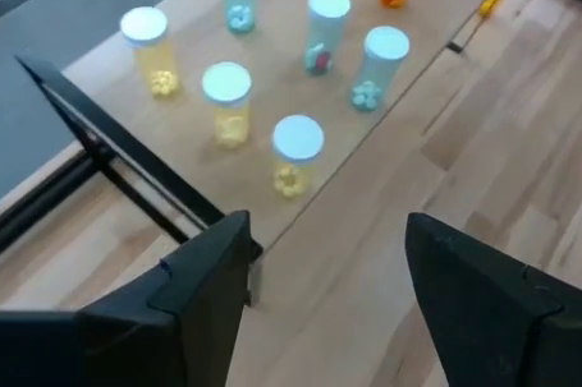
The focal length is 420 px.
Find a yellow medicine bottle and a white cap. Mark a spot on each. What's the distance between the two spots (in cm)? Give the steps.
Yellow medicine bottle: at (225, 79), depth ≈ 22.9 cm
White cap: at (297, 133), depth ≈ 21.8 cm
Gap in the image plane ≈ 5.0 cm
Depth gap = 22.9 − 21.8 = 1.1 cm
Straight-line distance = √(gap in the image plane² + depth gap²) = √(5.0² + 1.1²) = 5.1 cm
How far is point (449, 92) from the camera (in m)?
0.50
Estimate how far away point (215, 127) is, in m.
0.27
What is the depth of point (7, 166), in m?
1.31
